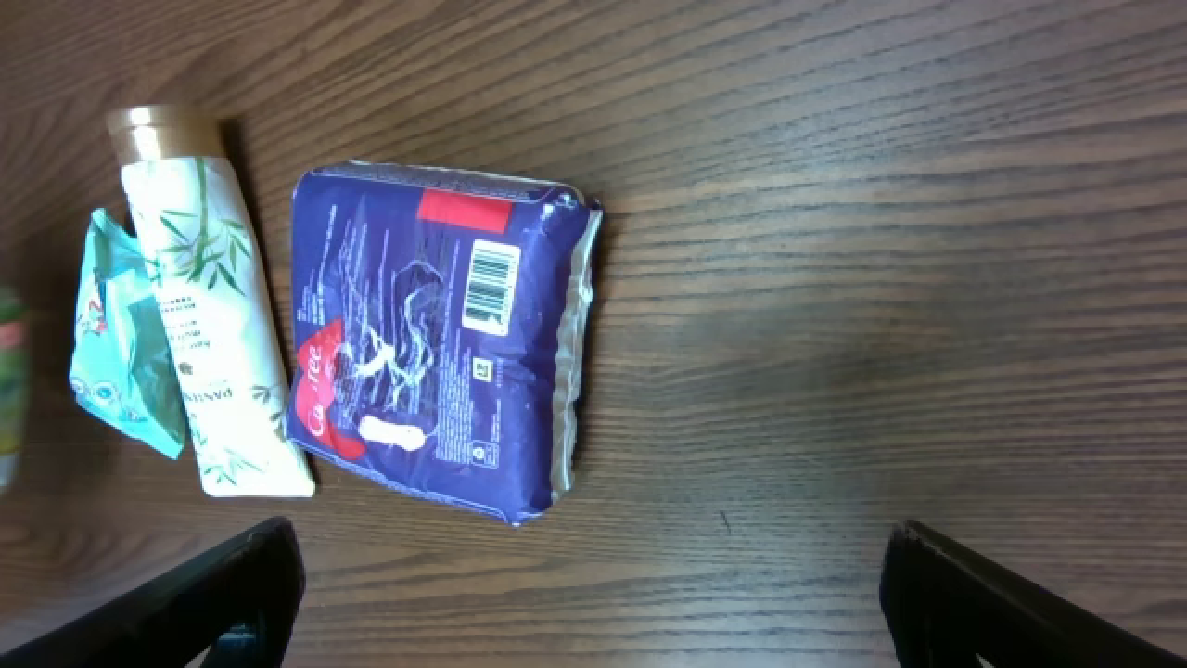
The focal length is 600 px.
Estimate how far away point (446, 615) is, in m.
0.32
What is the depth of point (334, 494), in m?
0.34
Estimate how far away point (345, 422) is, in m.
0.25
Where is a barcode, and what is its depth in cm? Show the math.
Pixel: (492, 275)
Edge pixels: (483, 331), (497, 243)
Size in the image = √((497 - 483)² + (331 - 243)²) = 89 px
Real size ≈ 3.3 cm
Distance = focal length · real size / size in the image = 600 · 3.3 / 89 = 22.2 cm
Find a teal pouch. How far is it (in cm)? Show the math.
Pixel: (121, 364)
Edge pixels: (87, 235), (138, 439)
Size in the image = √((138 - 87)² + (439 - 235)²) = 210 px
Real size ≈ 12.0 cm
Distance = focal length · real size / size in the image = 600 · 12.0 / 210 = 34.3 cm
